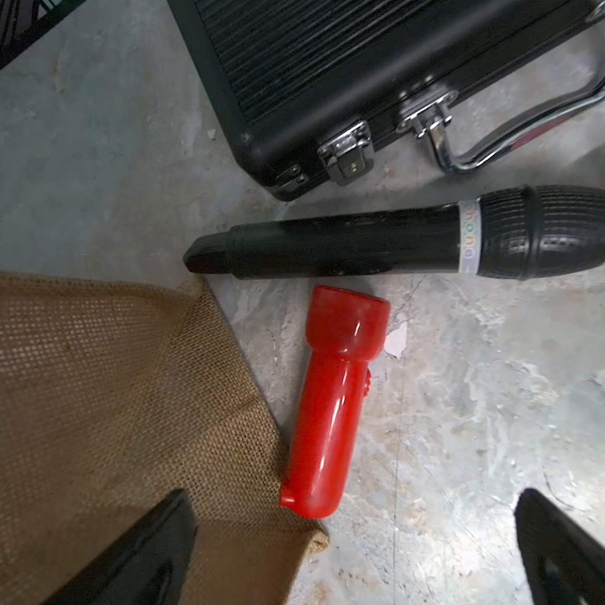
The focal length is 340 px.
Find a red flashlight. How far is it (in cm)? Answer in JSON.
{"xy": [346, 316], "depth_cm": 18.1}
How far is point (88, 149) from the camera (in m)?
0.251
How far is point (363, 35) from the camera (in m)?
0.150
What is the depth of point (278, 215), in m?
0.223
